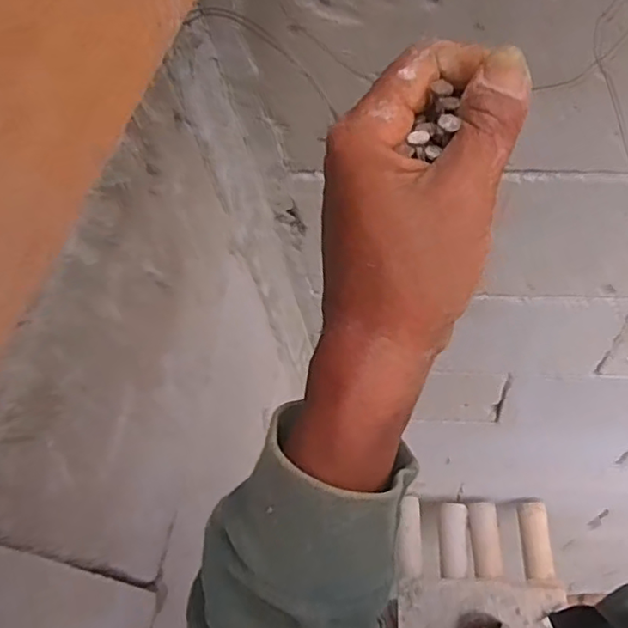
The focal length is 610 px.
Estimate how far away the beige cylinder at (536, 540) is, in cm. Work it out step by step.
Opposite edges: (530, 500), (541, 580)
Actual size ≈ 18.8 cm
Apparent size = √((541 - 530)² + (580 - 500)²) = 81 px
Distance from the camera = focal length × actual size / apparent size = 610 × 18.8 / 81 = 141.6 cm
